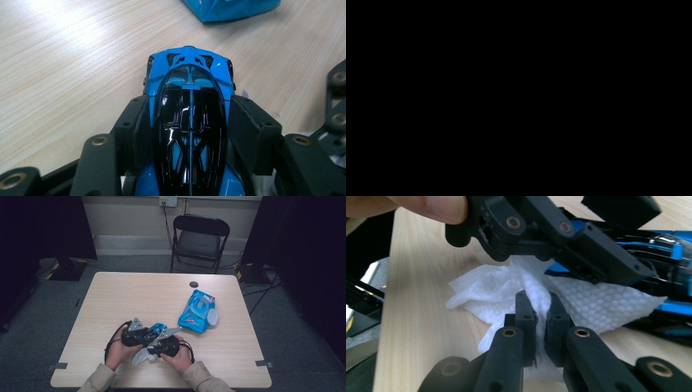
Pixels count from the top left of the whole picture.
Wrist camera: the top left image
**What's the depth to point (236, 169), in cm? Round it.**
8

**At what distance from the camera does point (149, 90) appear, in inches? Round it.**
4

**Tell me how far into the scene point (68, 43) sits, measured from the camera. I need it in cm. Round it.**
18

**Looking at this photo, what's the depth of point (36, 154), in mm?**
120

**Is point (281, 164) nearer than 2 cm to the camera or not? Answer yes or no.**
no

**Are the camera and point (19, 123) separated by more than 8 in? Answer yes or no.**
no

